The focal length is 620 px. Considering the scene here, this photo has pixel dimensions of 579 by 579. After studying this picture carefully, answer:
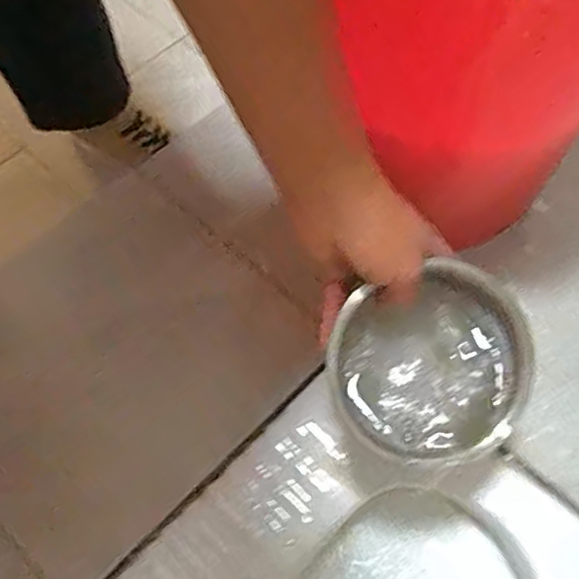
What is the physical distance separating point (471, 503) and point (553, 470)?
0.073 m

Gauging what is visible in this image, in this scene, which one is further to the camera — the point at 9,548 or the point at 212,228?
the point at 212,228

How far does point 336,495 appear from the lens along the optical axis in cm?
49.6

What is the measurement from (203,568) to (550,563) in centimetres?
27.4

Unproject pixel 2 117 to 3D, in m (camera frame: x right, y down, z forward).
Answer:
(-0.395, -0.235, 0.909)

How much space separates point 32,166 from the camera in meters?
0.926

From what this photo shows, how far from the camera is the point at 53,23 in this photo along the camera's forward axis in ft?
2.338

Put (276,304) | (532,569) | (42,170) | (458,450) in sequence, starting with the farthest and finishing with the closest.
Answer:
(42,170) → (276,304) → (532,569) → (458,450)

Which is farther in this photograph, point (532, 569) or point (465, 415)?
point (532, 569)

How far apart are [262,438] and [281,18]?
1.086 feet

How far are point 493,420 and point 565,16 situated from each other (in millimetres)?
236

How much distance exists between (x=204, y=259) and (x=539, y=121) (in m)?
0.314

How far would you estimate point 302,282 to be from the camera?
22.45 inches

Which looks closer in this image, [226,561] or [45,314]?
[226,561]

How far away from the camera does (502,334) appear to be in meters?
0.403

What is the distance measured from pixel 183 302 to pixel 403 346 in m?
0.244

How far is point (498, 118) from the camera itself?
435 millimetres

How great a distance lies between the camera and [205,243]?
23.81 inches

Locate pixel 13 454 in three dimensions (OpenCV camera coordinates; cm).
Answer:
(-22.8, 13.8, 51.9)

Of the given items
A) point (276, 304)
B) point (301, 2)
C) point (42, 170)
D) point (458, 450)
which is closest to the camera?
point (301, 2)

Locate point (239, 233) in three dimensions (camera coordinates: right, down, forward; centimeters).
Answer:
(-4.6, -5.2, 60.3)

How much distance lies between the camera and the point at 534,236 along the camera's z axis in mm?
607

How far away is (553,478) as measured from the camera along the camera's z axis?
19.18 inches
